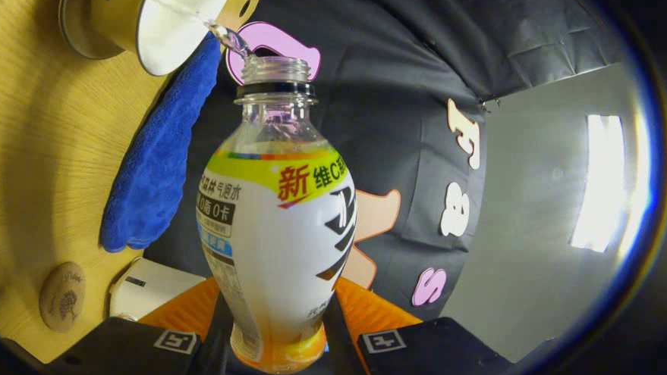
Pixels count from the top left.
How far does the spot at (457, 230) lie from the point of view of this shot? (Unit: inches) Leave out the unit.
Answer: 46.4
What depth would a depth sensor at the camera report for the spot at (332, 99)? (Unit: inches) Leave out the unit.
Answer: 30.5
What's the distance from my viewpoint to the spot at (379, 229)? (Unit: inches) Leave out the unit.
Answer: 33.2
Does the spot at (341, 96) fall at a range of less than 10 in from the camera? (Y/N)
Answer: N
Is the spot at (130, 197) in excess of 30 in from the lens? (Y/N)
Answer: N
